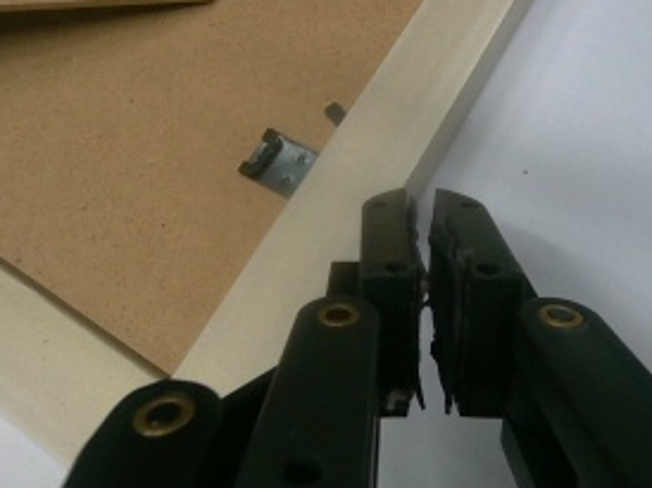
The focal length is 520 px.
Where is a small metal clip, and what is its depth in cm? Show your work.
Location: (277, 163)
Endpoints: (262, 185), (292, 142)
Apparent span = sqrt((292 - 262)**2 + (185 - 142)**2) = 52 px
Actual span ~ 1.3 cm
Distance = focal length * actual span / apparent span = 520 * 1.3 / 52 = 13.0 cm
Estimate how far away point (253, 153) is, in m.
0.128
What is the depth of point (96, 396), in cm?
10.5
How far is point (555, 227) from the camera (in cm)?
13.1
